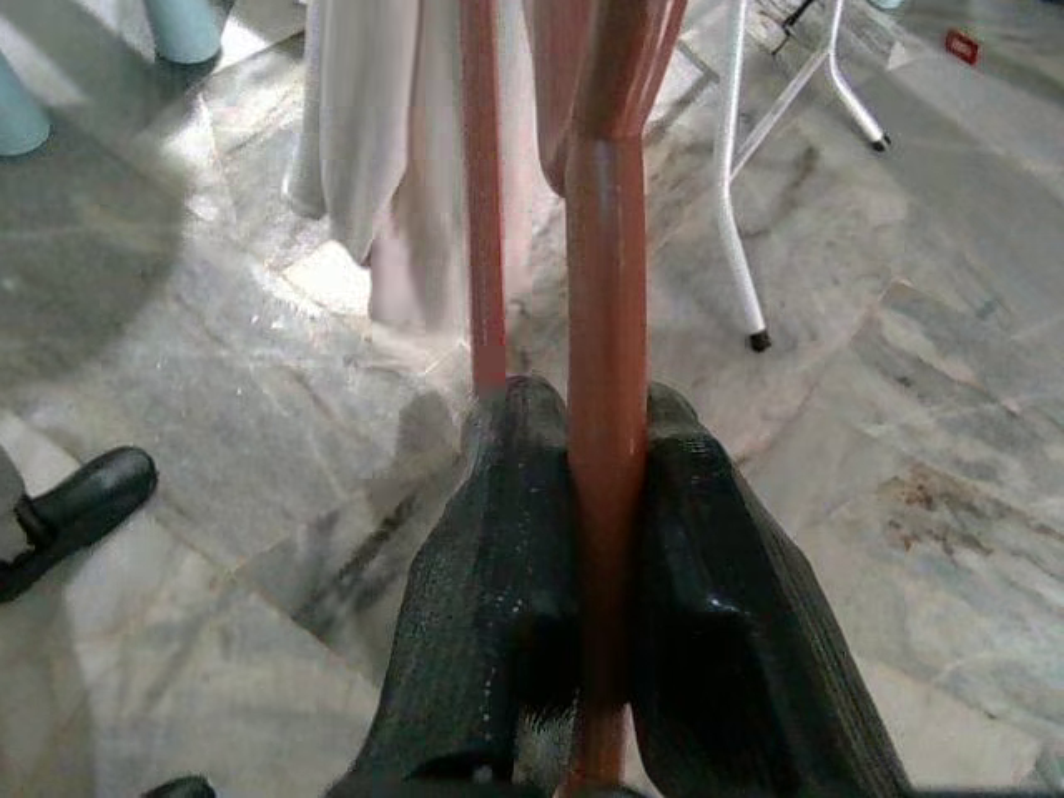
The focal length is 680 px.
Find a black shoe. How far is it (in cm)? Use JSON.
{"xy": [75, 501], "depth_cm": 64.5}
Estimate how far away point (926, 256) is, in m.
1.094
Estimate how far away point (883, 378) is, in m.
0.976
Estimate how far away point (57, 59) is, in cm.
88.1
